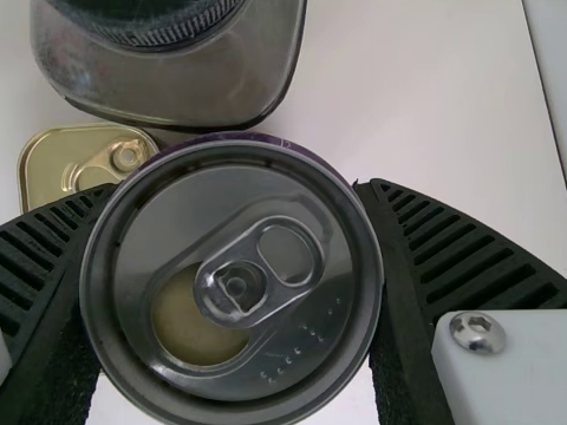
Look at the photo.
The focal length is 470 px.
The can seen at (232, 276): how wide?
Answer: 0.052m
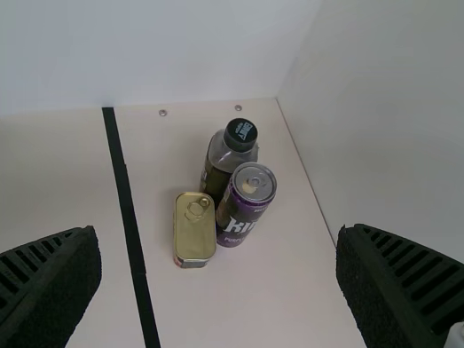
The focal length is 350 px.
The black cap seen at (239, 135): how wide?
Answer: 0.038m
